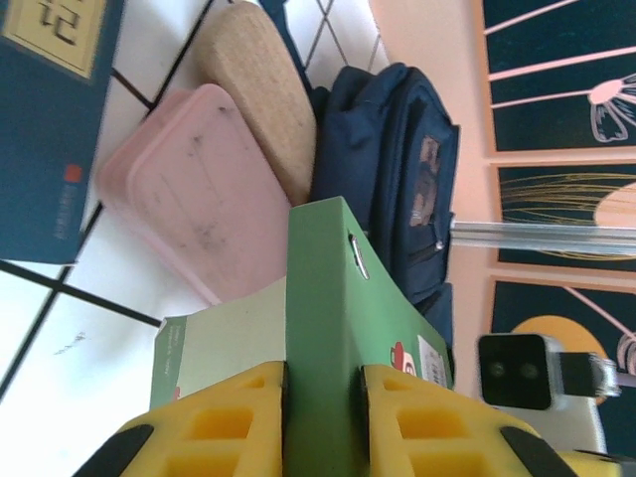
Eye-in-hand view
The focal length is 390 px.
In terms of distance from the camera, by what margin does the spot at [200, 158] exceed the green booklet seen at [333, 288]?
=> 10.7 centimetres
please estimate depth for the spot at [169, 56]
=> 21.3 centimetres
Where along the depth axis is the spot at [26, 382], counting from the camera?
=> 16.2 centimetres
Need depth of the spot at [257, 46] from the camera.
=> 22.7 centimetres
